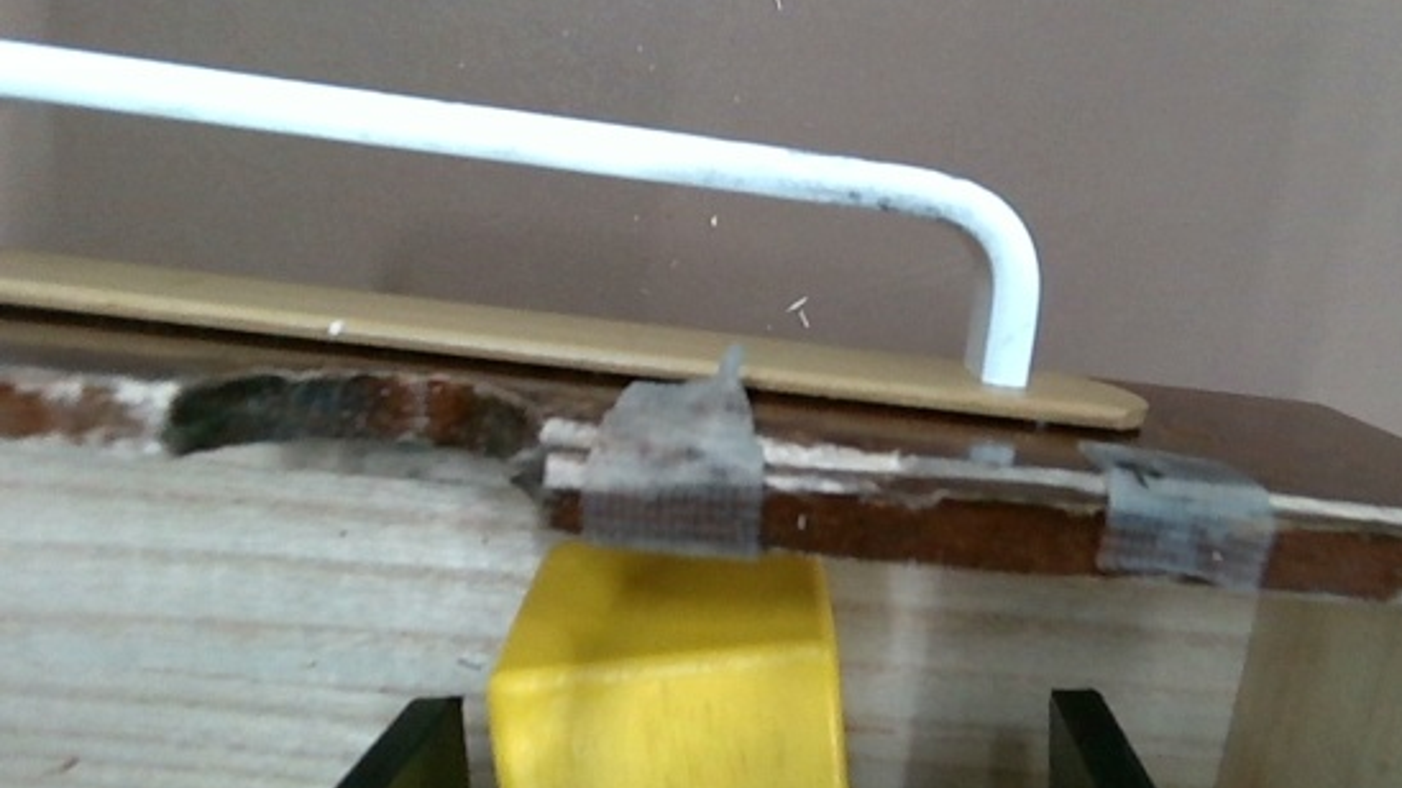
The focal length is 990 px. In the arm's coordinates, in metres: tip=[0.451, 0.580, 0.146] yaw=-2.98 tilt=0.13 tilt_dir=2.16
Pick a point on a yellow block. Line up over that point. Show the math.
Yellow block: at (661, 689)
Going straight down, the gripper lands at: (759, 709)
Error right in the picture ≈ -0.013 m
Error up in the picture ≈ 0.021 m
Picture right, in the arm's axes = (cos(yaw), sin(yaw)) = (cos(-2.98), sin(-2.98)) = (-0.987, -0.161)
Picture up, in the arm's axes = (-sin(yaw), cos(yaw)) = (0.161, -0.987)
Move = error right · picture right + error up · picture up = -0.013 · (-0.987, -0.161) + 0.021 · (0.161, -0.987) = (0.016, -0.019) m
New position = tip + move = (0.451, 0.580) + (0.016, -0.019) = (0.467, 0.561) m
Length of the move = √(0.016² + (-0.019)²) = 0.025 m
Lined up before moving (within 0.02 m)? 0.025 ≥ 0.02, so no
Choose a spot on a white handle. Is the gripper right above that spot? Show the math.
White handle: at (37, 75)
Going straight down, the gripper lands at: (759, 709)
Error right in the picture ≈ -0.093 m
Error up in the picture ≈ 0.102 m
Picture right, in the arm's axes = (cos(yaw), sin(yaw)) = (cos(-2.98), sin(-2.98)) = (-0.987, -0.161)
Picture up, in the arm's axes = (-sin(yaw), cos(yaw)) = (0.161, -0.987)
Move = error right · picture right + error up · picture up = -0.093 · (-0.987, -0.161) + 0.102 · (0.161, -0.987) = (0.108, -0.086) m
New position = tip + move = (0.451, 0.580) + (0.108, -0.086) = (0.559, 0.494) m
Length of the move = √(0.108² + (-0.086)²) = 0.138 m
Lined up (within 0.02 m)? 0.138 ≥ 0.02, so no
